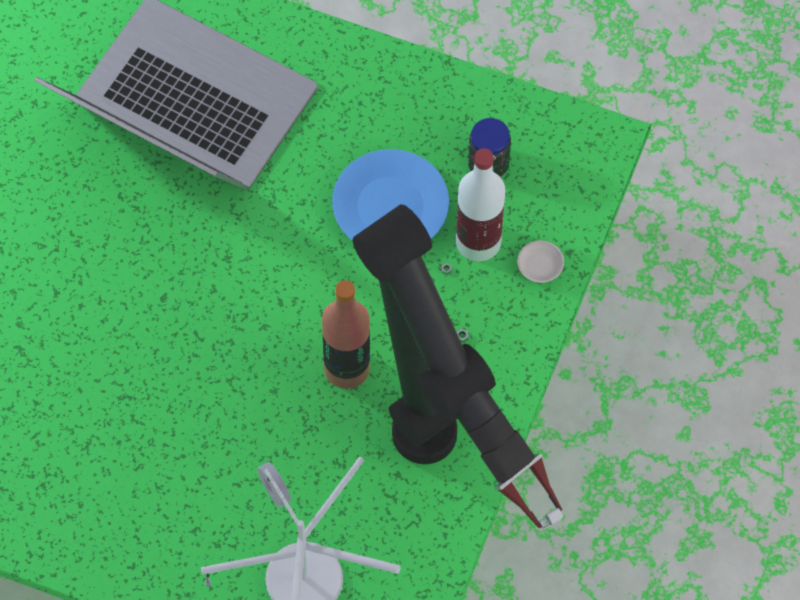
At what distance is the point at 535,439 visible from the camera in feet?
19.027

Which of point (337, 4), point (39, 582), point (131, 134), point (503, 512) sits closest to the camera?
point (39, 582)

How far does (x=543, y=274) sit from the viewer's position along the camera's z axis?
16.938ft

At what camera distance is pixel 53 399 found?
199.40 inches

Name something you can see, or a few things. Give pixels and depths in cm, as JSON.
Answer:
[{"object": "plate", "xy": [387, 189], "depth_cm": 522.9}, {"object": "laptop", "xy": [195, 93], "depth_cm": 529.6}]

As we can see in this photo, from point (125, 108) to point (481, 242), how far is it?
668 mm

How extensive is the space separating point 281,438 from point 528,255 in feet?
1.721

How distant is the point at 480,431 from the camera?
4666mm

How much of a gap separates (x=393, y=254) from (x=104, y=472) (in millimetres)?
761

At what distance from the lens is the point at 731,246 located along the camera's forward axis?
597.4 cm

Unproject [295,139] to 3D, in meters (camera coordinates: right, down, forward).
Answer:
(-0.178, -0.273, 5.273)

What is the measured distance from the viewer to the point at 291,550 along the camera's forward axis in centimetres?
481.0

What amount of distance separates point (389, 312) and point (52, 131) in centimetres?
88.8

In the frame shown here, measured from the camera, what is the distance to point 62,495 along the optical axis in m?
4.993

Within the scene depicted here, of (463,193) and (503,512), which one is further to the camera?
(503,512)

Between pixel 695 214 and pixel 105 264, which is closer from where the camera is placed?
pixel 105 264

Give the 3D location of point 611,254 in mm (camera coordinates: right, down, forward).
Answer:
(408, -88, 5965)

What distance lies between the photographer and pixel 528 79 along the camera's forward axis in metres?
6.129
